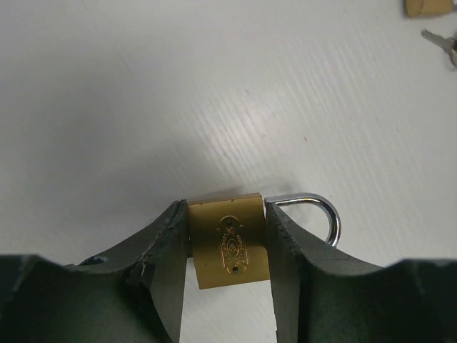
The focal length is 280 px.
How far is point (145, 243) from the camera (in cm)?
8.8
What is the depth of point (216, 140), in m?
0.157
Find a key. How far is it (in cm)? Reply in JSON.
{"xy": [433, 38], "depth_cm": 18.3}
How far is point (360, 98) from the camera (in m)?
0.177
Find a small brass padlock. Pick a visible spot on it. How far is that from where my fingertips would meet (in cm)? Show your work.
Where the fingertips would meet: pixel (229, 208), depth ≈ 14.9 cm
Small brass padlock: pixel (227, 231), depth ≈ 14.3 cm
Ahead = object depth - fingertip depth = 14.3 - 14.9 = -0.6 cm
Right of the fingertips ≈ -0.1 cm
Down from the fingertips ≈ 1.1 cm
Total distance = √(ahead² + right² + down²) = √((-0.6)² + (-0.1)² + 1.1²) = 1.3 cm
